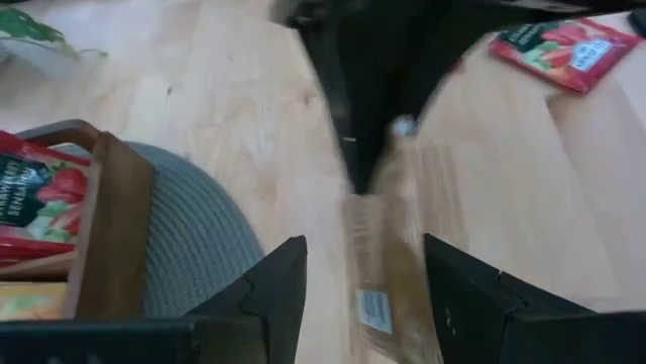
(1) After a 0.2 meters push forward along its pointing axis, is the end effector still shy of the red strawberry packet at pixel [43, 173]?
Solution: no
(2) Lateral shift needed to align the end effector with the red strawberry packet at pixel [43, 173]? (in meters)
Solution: left by 0.180
